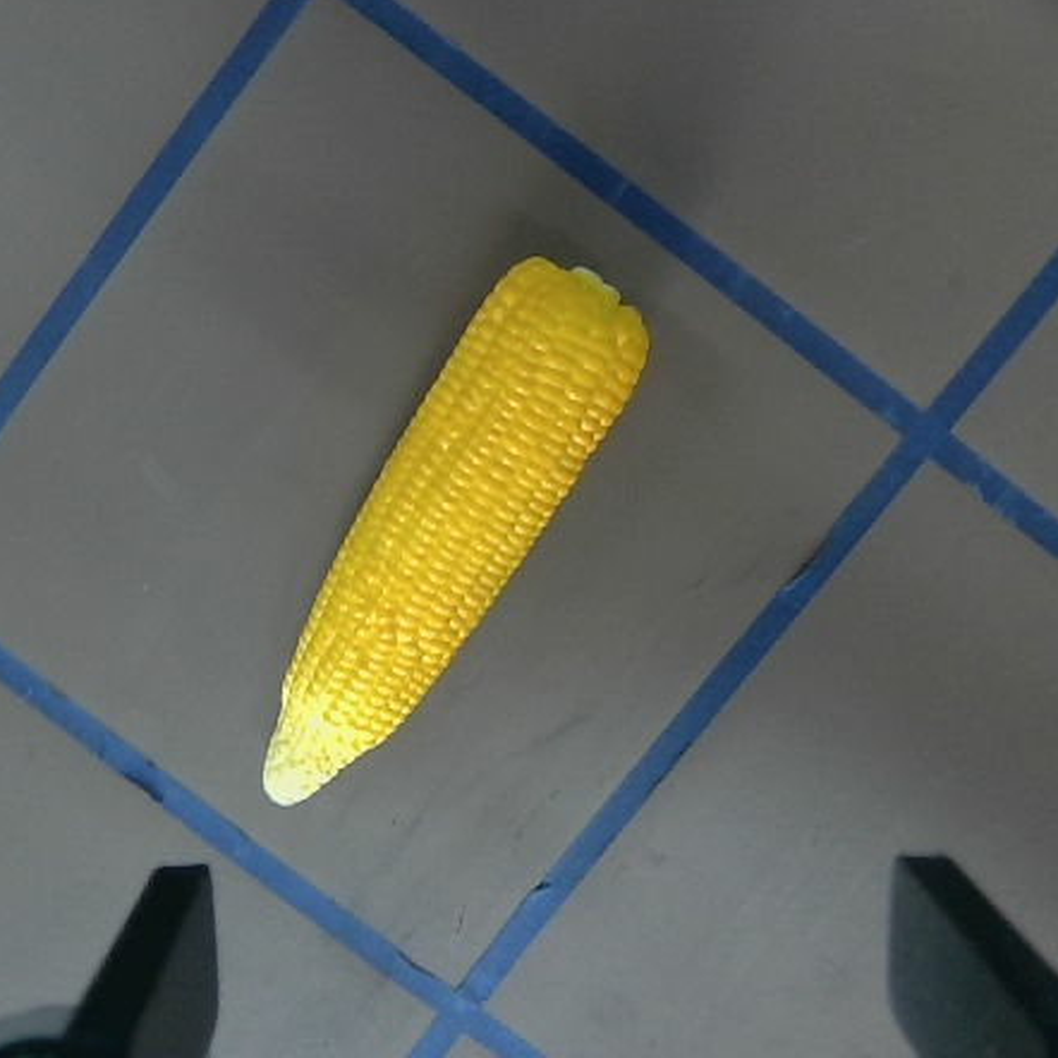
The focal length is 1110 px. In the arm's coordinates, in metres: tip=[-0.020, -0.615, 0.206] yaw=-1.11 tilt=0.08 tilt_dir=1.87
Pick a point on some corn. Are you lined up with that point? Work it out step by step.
Corn: pixel (542, 369)
Where the gripper would land: (545, 606)
Offset right in the image ≈ 0.000 m
Offset up in the image ≈ 0.076 m
Image right, in the arm's axes = (cos(yaw), sin(yaw)) = (cos(-1.11), sin(-1.11)) = (0.445, -0.896)
Image up, in the arm's axes = (-sin(yaw), cos(yaw)) = (0.896, 0.445)
Move = offset right · image right + offset up · image up = 0.000 · (0.445, -0.896) + 0.076 · (0.896, 0.445) = (0.068, 0.034) m
Goal = tip + move = (-0.020, -0.615) + (0.068, 0.034) = (0.048, -0.581) m
Distance to move = √(0.068² + 0.034²) = 0.076 m
Lined up (within 0.02 m)? 0.076 ≥ 0.02, so no
